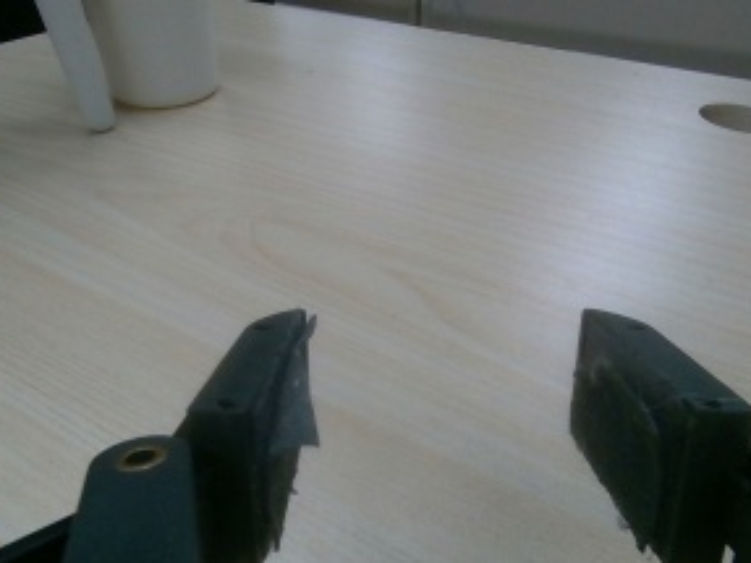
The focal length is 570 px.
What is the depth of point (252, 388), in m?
0.07
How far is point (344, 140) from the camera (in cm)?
32.7
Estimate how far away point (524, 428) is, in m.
0.17
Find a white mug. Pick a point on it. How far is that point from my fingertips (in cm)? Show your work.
Where the fingertips would meet: at (436, 347), depth: about 11.2 cm
White mug: at (137, 56), depth: about 33.1 cm
Ahead = object depth - fingertip depth = 33.1 - 11.2 = 21.9 cm
Right of the fingertips: about -15.8 cm
Down from the fingertips: about -15.7 cm
Total distance = sqrt(ahead^2 + right^2 + down^2) = sqrt(21.9^2 + (-15.8)^2 + (-15.7)^2) = 31.2 cm
